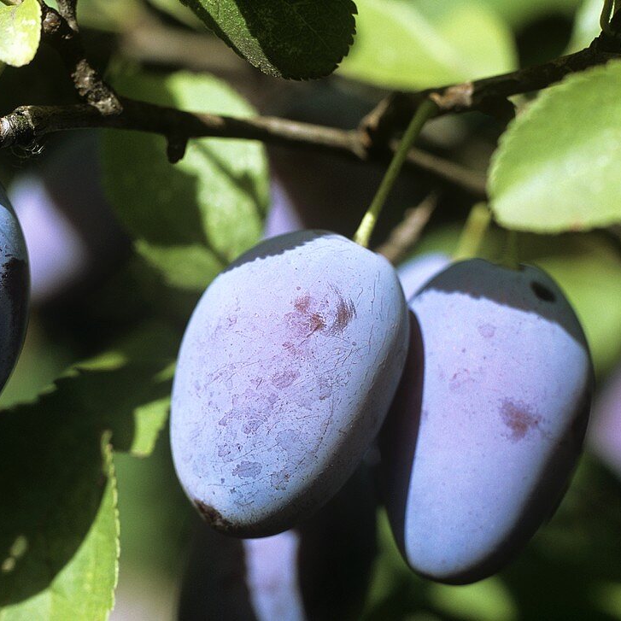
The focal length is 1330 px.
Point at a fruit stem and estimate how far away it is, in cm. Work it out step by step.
Position in the image: (394, 170)
Edge pixels: (358, 242), (430, 101)
Apparent size = √((430 − 358)² + (242 − 101)²) = 158 px
Physical size ≈ 2.0 cm
Depth = focal length × physical size / apparent size = 1330 × 2.0 / 158 = 16.8 cm
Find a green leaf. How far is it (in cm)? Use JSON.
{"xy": [38, 496], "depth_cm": 17.8}
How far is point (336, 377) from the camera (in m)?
0.153
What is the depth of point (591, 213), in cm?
14.2
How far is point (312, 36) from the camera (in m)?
0.157
